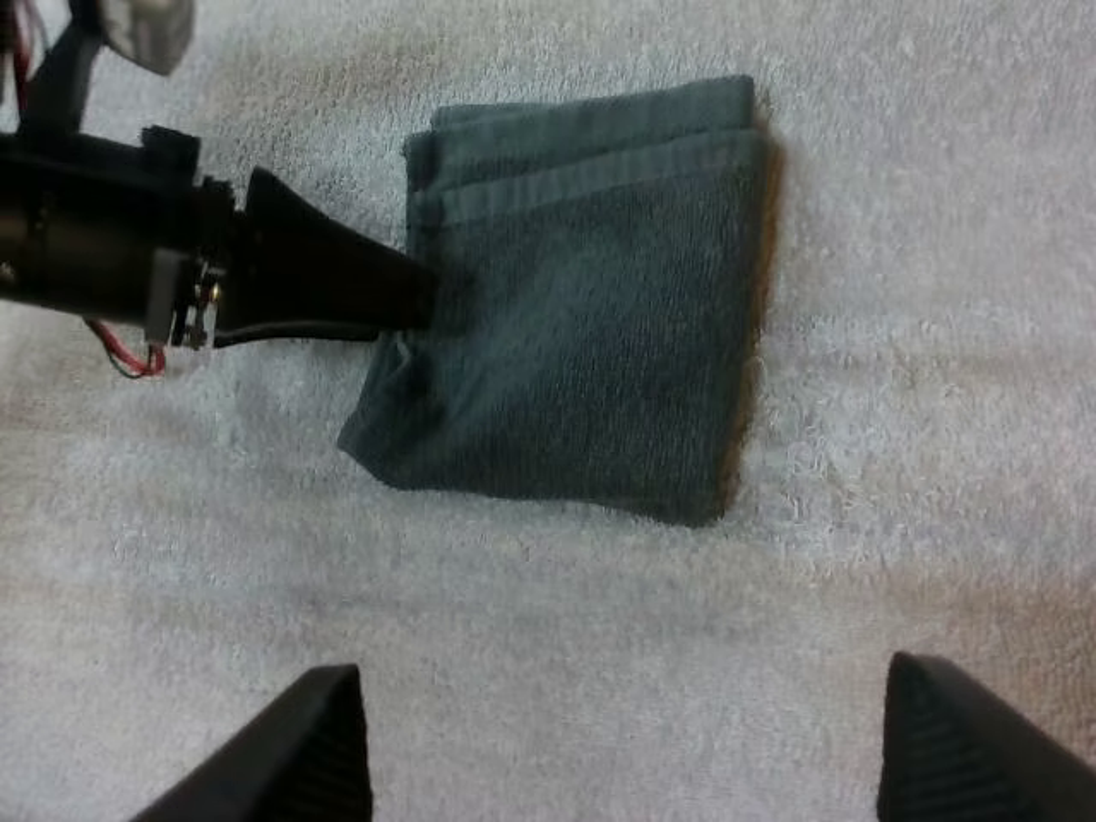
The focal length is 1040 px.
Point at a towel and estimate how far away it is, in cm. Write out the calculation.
Position in the image: (588, 230)
Edges: (530, 496), (579, 104)
Apparent size = √((579 - 530)² + (496 - 104)²) = 395 px
Real size ≈ 14.0 cm
Depth = focal length × real size / apparent size = 1040 × 14.0 / 395 = 36.9 cm
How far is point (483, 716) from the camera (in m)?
0.361
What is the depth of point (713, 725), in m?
0.324
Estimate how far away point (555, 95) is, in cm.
38.7
